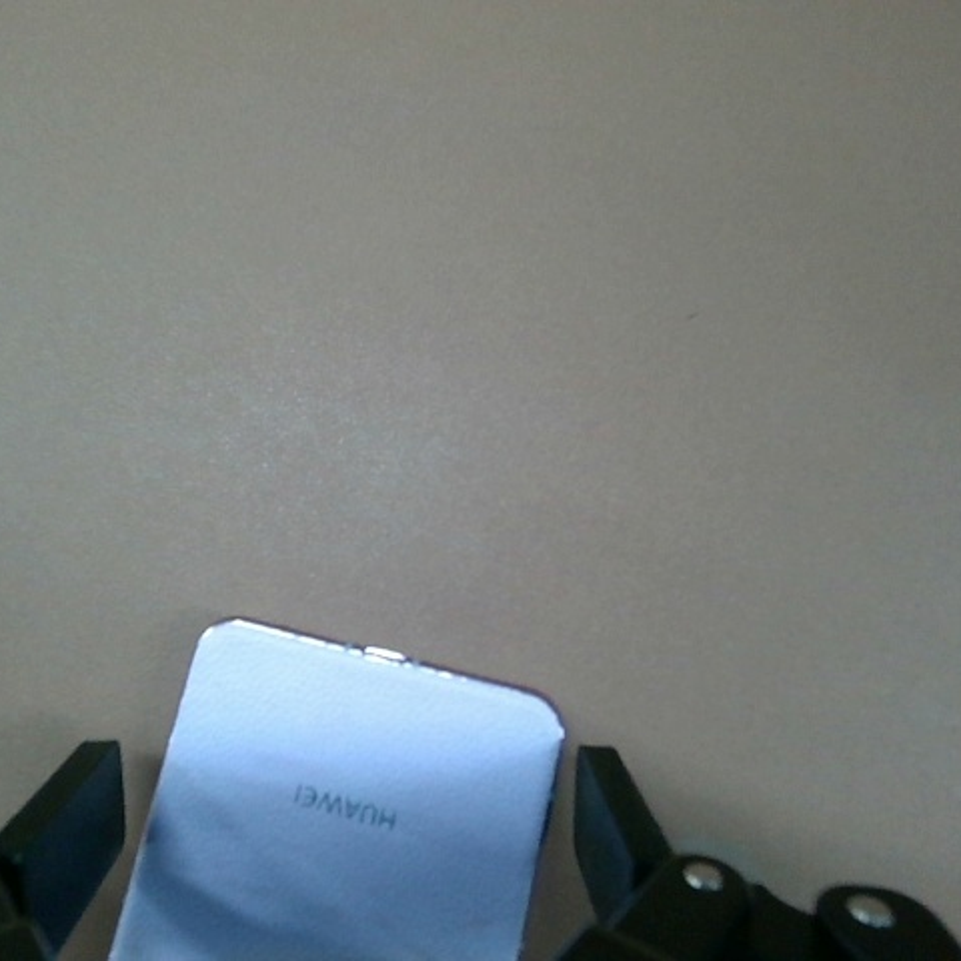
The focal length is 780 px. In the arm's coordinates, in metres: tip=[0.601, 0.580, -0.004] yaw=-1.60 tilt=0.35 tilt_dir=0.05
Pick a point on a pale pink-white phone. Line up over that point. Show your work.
Pale pink-white phone: pixel (345, 821)
Going straight down, the gripper lands at: (356, 765)
Gap right in the image ≈ -0.002 m
Gap up in the image ≈ -0.009 m
Image right, in the arm's axes = (cos(yaw), sin(yaw)) = (cos(-1.60), sin(-1.60)) = (-0.029, -1.000)
Image up, in the arm's axes = (-sin(yaw), cos(yaw)) = (1.000, -0.029)
Move = gap right * image right + gap up * image up = -0.002 * (-0.029, -1.000) + (-0.009) * (1.000, -0.029) = (-0.009, 0.002) m
Goal = tip + move = (0.601, 0.580) + (-0.009, 0.002) = (0.592, 0.582) m
Length of the move = sqrt((-0.009)^2 + 0.002^2) = 0.009 m
Lined up before moving (within 0.02 m)? 0.009 < 0.02, so yes
